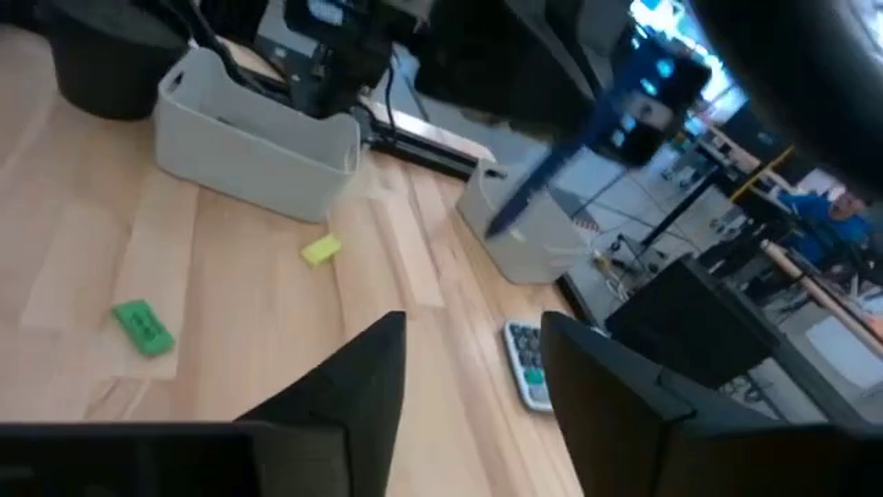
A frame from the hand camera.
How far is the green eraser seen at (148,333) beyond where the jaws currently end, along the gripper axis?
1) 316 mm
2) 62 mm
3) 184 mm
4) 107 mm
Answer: 3
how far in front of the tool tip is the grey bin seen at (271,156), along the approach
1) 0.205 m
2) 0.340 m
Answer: 2
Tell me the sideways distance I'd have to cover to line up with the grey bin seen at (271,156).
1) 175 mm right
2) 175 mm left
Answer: 2
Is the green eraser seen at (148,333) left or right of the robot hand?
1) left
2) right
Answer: 1
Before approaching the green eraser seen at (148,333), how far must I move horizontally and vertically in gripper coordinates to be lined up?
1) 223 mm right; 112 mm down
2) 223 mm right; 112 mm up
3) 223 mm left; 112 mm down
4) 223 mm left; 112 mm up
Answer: 3
